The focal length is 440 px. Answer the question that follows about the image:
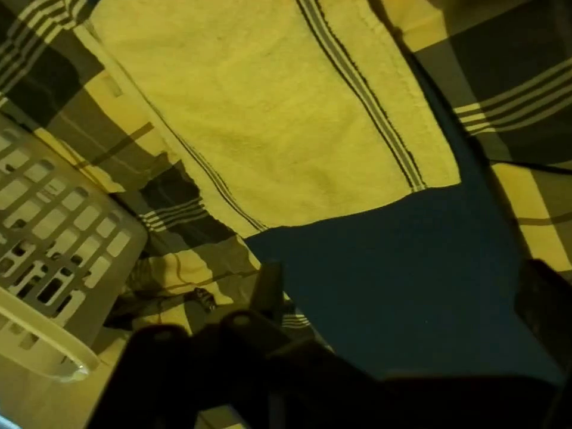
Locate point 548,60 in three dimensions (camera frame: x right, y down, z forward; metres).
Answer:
(0.196, -0.115, 0.313)

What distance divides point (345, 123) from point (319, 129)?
0.03 m

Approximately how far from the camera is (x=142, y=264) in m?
0.90

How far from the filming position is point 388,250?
0.51 metres

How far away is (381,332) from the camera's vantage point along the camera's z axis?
62.7 cm

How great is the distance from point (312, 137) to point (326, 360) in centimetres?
36.3

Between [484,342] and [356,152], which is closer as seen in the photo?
[356,152]

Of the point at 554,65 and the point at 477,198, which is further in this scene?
the point at 477,198

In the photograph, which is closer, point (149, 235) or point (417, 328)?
point (417, 328)

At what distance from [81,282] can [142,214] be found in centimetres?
15.7

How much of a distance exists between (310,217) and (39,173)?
45.9 centimetres

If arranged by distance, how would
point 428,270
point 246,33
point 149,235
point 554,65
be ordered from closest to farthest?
point 554,65 < point 246,33 < point 428,270 < point 149,235

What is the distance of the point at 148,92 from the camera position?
488 millimetres

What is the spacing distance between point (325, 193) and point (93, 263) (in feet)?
1.37

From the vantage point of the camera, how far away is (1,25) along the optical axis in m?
0.54

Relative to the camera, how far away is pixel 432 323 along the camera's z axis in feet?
1.86

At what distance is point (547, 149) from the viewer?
35.8 cm

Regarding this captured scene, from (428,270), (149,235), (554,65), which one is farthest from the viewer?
(149,235)

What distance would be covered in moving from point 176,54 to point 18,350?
45.8 cm

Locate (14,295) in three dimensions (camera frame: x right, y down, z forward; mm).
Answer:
(-353, 106, 602)

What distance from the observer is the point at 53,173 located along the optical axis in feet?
2.40

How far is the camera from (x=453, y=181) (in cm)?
40.7

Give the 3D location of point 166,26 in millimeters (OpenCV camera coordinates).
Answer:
(-110, -174, 417)
